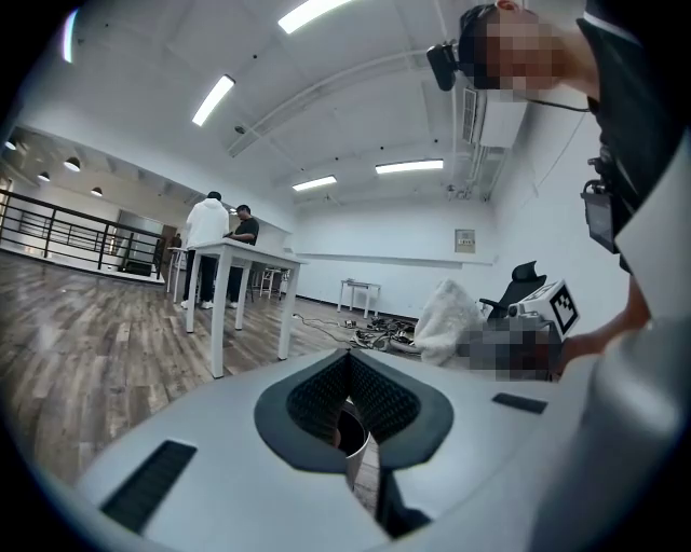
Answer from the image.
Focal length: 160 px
| farther object (the point at (314, 151) | the point at (369, 192)) | point at (369, 192) |
| depth reading for the point at (240, 156) (feet) | 10.8 |
| the point at (287, 246) depth value (feet) | 18.3 |
| the point at (236, 248) depth value (feet) | 2.5 |
